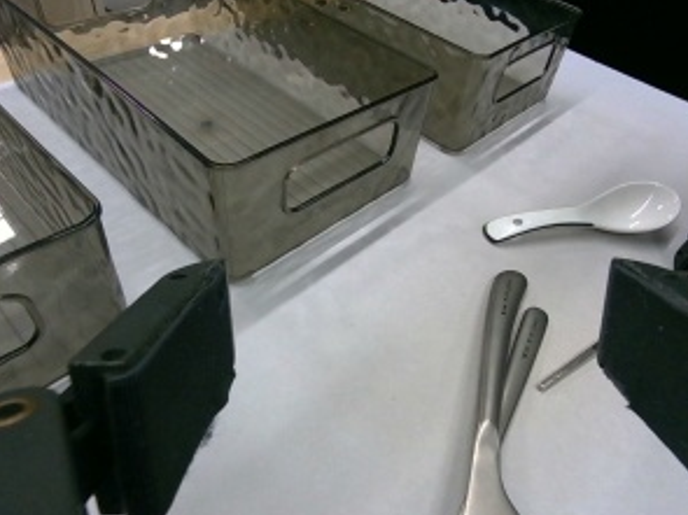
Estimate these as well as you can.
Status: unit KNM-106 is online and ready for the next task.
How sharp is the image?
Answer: The image is a little soft and grainy, but the main objects are easy to make out.
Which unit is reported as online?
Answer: Unit KNM-106
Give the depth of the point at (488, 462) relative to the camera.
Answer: The camera sees the point at (488, 462) at a depth of 0.199 m.
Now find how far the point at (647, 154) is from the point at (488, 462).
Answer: The real-world distance between the point at (488, 462) and the point at (647, 154) is approximately 0.321 m.
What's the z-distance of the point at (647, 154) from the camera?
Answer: The point at (647, 154) sits 0.396 m from the camera.
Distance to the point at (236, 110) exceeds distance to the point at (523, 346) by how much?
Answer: The extra depth of the point at (236, 110) over the point at (523, 346) is 0.124 m.
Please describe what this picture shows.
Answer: Between two dark gripper fingers, the picture shows clear smoky-grey bins with handle cutouts, a white spoon and some metal utensils on a white surface.
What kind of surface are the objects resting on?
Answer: They are resting on a plain white surface.
